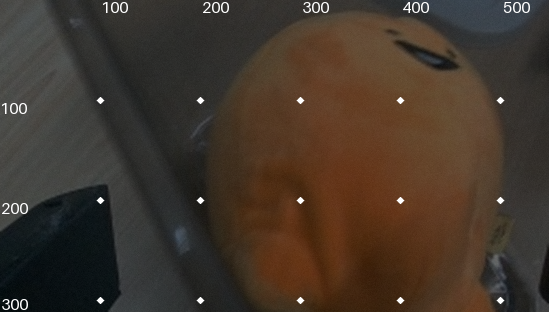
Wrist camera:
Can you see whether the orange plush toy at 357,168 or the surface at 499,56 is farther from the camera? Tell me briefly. The surface at 499,56 is further.
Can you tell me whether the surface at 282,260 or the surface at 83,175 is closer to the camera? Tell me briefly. The nearer one is the surface at 282,260.
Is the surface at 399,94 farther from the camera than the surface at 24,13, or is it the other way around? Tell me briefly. The surface at 24,13 is further away.
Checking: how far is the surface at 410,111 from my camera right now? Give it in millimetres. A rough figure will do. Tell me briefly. Approximately 151 millimetres.
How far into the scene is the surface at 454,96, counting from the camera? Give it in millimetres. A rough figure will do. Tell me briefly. Somewhere near 159 millimetres.
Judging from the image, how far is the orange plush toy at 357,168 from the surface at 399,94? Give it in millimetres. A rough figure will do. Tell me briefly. Best guess: 30 millimetres.
